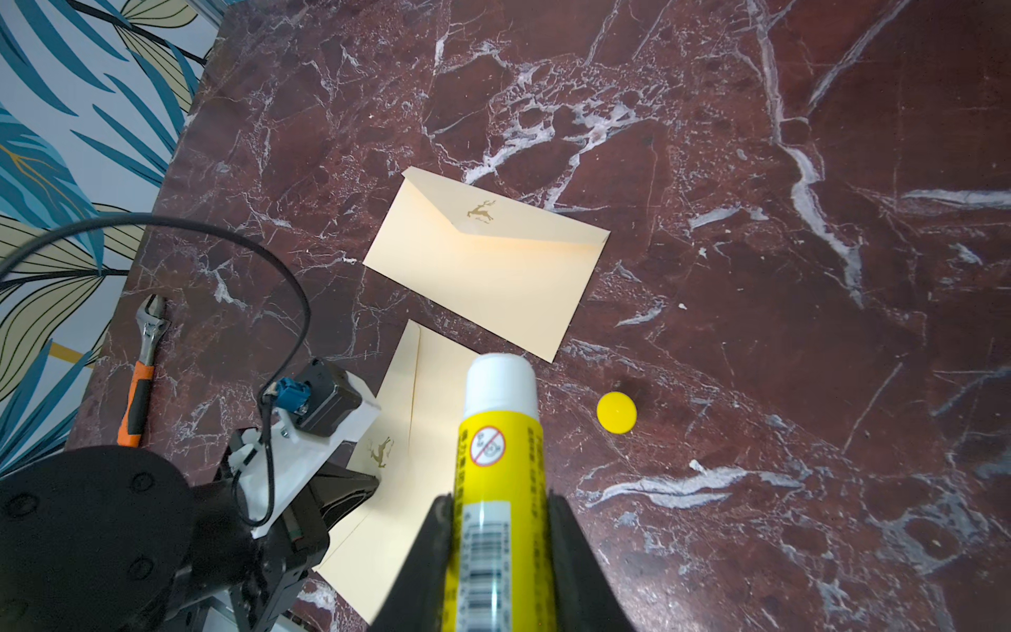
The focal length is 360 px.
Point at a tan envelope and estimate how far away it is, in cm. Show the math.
Position in the image: (496, 257)
Edge pixels: (457, 313), (508, 198)
Size in the image = sqrt((508 - 457)^2 + (313 - 198)^2) = 126 px
Physical size: about 10.7 cm
Depth = focal length * physical size / size in the image = 360 * 10.7 / 126 = 30.6 cm
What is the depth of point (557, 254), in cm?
29.9
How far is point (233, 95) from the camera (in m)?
0.54
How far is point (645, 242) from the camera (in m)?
0.28
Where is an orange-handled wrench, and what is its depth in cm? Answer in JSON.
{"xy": [152, 325], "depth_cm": 46.1}
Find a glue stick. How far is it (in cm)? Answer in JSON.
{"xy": [500, 578], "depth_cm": 6.8}
